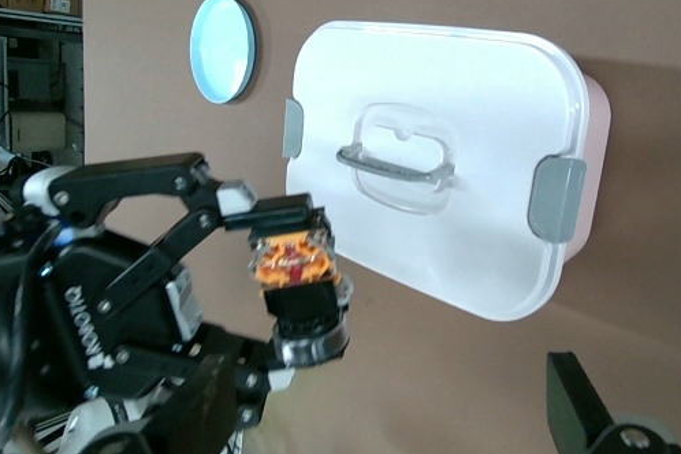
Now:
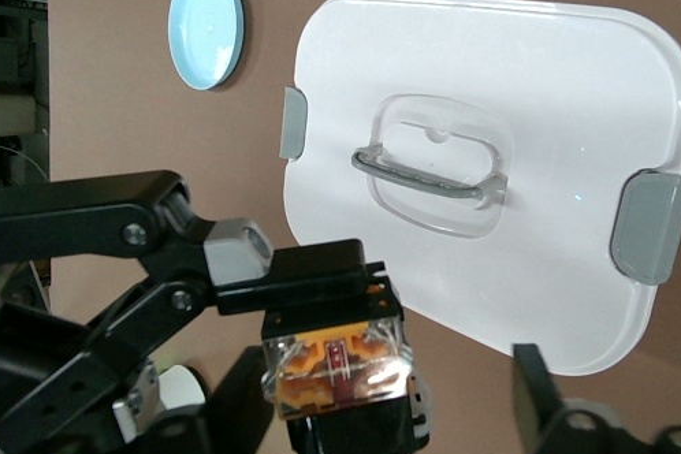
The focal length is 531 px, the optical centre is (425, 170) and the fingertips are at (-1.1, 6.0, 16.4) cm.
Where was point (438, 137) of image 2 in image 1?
[403, 136]
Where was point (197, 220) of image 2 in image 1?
[213, 180]
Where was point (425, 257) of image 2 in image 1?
[396, 232]
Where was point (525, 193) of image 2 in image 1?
[467, 177]
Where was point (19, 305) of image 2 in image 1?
[113, 231]
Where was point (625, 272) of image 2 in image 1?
[538, 235]
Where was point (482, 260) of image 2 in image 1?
[437, 232]
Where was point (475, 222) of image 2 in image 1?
[432, 202]
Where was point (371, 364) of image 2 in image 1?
[310, 258]
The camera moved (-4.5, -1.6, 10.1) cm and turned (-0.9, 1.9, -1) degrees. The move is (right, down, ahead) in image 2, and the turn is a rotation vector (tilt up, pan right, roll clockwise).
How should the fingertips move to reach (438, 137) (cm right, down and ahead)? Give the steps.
Same point in image 1: (403, 136)
Lens distortion: small
With the camera's turn undone = (403, 136) rotated by (0.9, -1.9, 1) degrees = (386, 127)
Disparity in x = 386 - 438 = -52 px
Pixels from centre = 386 - 425 = -39 px
Depth = (focal length * move right - pixels from centre * move ahead) / disparity = (531 * (-4.5) - (-39) * 10.1) / (-52) = (-2389.5 - (-393.9)) / (-52) = -1995.6 / (-52) = 38.4 cm
Right of the camera = (x - centre x) * depth / focal length = (438 - 425) * 38.4 / 531 = 0.9 cm
Down from the camera = (y - centre y) * depth / focal length = (137 - 170) * 38.4 / 531 = -2.4 cm
From the fingertips = (right, down, depth) - fingertips = (0.9, -2.4, 38.4) - (-1.1, 6.0, 16.4) = (2.0, -8.4, 22.0) cm
Between the fingers? no
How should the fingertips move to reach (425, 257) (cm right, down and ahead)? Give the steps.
Same point in image 1: (396, 232)
Lens distortion: small
With the camera's turn undone = (396, 232) rotated by (0.9, -1.9, 1) degrees = (377, 223)
Disparity in x = 377 - 425 = -48 px
Pixels from centre = 377 - 425 = -48 px
Depth = (focal length * move right - pixels from centre * move ahead) / disparity = (531 * (-4.5) - (-48) * 10.1) / (-48) = (-2389.5 - (-484.8)) / (-48) = -1904.7 / (-48) = 39.7 cm
Right of the camera = (x - centre x) * depth / focal length = (425 - 425) * 39.7 / 531 = 0.0 cm
Down from the camera = (y - centre y) * depth / focal length = (257 - 170) * 39.7 / 531 = 6.5 cm
From the fingertips = (right, down, depth) - fingertips = (0.0, 6.5, 39.7) - (-1.1, 6.0, 16.4) = (1.1, 0.5, 23.3) cm
Between the fingers? no
